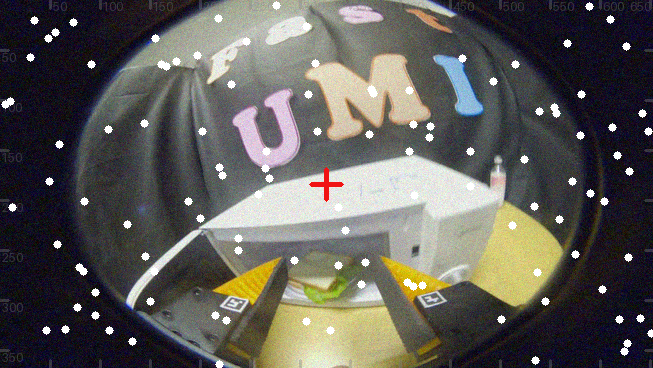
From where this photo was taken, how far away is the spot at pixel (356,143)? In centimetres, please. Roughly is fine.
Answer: 51 centimetres
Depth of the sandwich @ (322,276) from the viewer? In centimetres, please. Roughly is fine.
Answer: 27 centimetres
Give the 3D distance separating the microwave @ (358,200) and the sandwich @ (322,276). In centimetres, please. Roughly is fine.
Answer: 19 centimetres
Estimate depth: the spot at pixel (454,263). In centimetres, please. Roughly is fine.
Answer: 12 centimetres
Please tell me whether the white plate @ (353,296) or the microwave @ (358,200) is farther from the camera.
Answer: the white plate
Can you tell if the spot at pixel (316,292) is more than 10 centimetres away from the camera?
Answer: yes
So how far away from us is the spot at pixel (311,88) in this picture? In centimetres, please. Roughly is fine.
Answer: 48 centimetres
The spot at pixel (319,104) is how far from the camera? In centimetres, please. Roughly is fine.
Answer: 49 centimetres
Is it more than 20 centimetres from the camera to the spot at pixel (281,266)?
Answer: no
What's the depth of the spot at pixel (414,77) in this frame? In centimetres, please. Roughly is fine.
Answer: 39 centimetres
